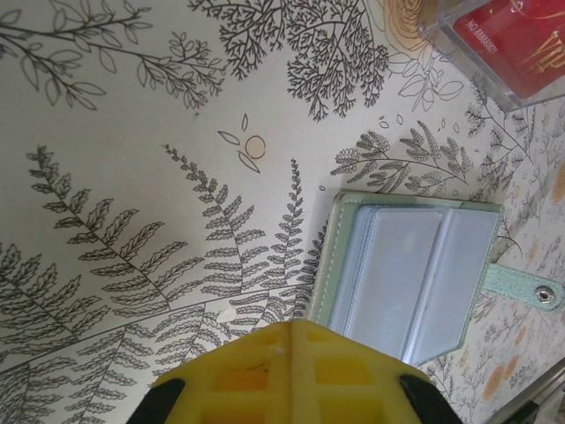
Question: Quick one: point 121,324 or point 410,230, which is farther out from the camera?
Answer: point 410,230

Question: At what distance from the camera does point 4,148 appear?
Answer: about 72 millimeters

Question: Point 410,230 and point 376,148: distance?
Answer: about 41 millimeters

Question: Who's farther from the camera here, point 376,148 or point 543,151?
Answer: point 543,151

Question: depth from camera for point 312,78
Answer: about 114 millimeters

